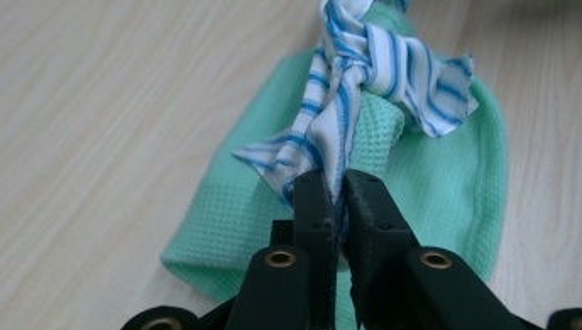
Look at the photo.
Of the point at (430, 329) and the point at (423, 183), the more remote from the camera is the point at (423, 183).
The camera depth at the point at (476, 171) is 0.183 metres.
Comparing the point at (462, 291) and the point at (164, 144), the smaller distance from the camera belongs to the point at (462, 291).
The point at (93, 2) is at a depth of 0.272 metres.
From where the picture was taken, the point at (428, 19) is about 0.247 metres away.
distance from the point at (430, 329) to the point at (428, 19) is roughly 0.238 metres
As the crow flies, the point at (462, 291) to the point at (93, 2) is 0.305 metres.
